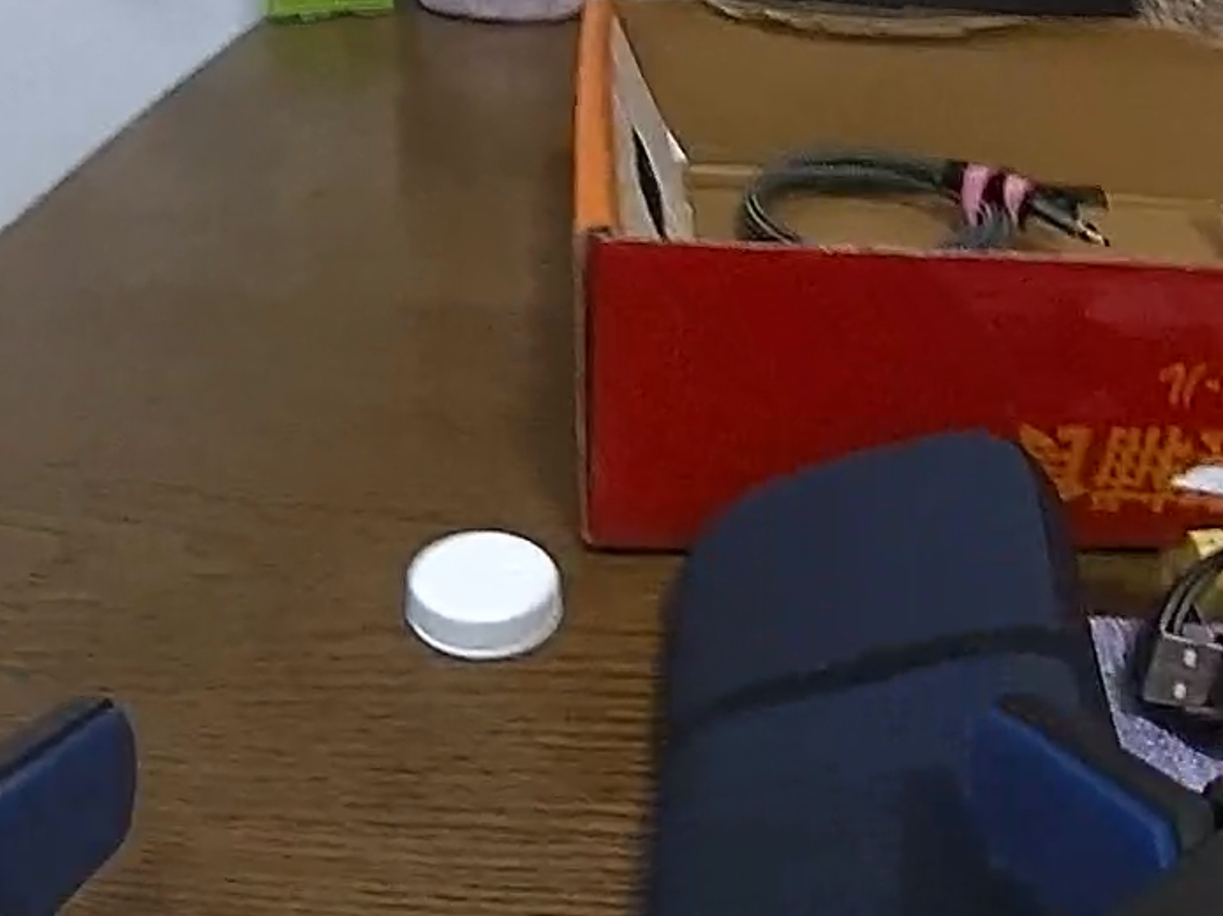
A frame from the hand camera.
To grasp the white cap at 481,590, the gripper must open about 3 centimeters.
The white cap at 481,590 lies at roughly 26 centimeters from the camera.
